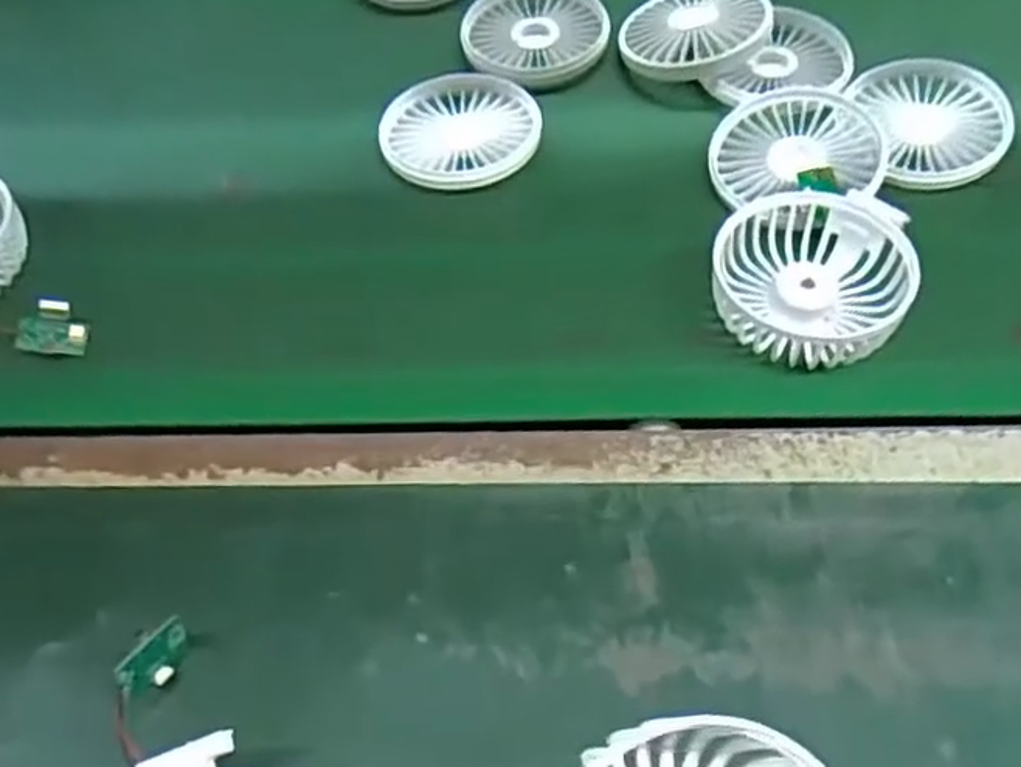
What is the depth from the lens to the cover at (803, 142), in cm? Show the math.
Edge pixels: (707, 162), (887, 142)
Physical span across the view ~ 9.4 cm
Span in the image = sqrt((887 - 707)**2 + (162 - 142)**2) = 181 px
Focal length ~ 990 px
Depth = focal length * physical span / span in the image = 990 * 9.4 / 181 = 51.4 cm
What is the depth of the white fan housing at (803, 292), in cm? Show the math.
Edge pixels: (711, 280), (921, 280)
Physical span across the view ~ 9.9 cm
Span in the image = 921 - 711 = 210 px
Depth = focal length * physical span / span in the image = 990 * 9.9 / 210 = 46.7 cm
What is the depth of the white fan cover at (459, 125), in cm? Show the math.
Edge pixels: (377, 132), (542, 132)
Physical span across the view ~ 9.2 cm
Span in the image = 542 - 377 = 165 px
Depth = focal length * physical span / span in the image = 990 * 9.2 / 165 = 55.2 cm
